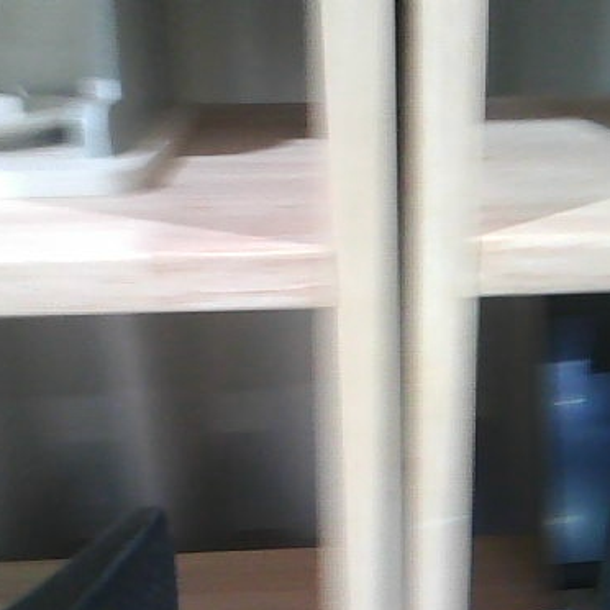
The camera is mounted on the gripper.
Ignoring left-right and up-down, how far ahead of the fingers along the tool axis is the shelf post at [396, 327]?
Around 14.6cm forward.
